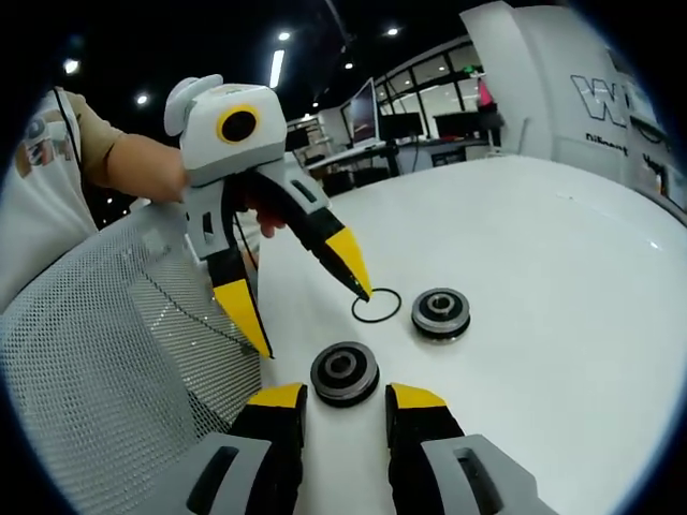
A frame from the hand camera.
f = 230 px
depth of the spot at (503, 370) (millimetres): 107
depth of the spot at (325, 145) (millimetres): 3343
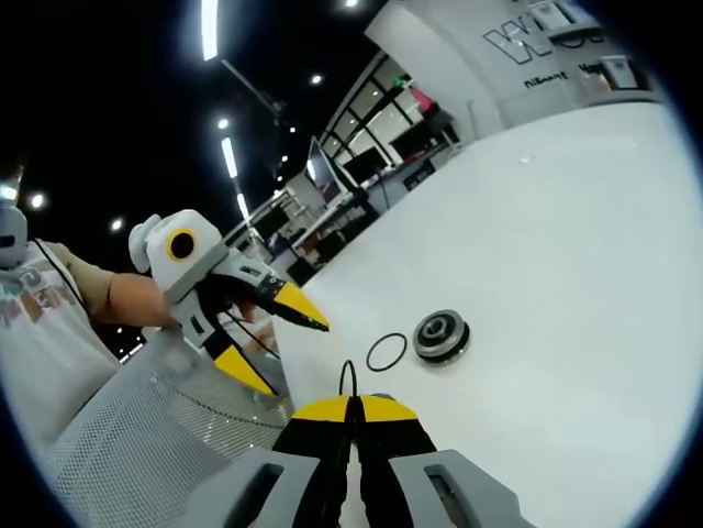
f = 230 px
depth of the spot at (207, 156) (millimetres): 2169
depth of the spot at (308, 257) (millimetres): 3447
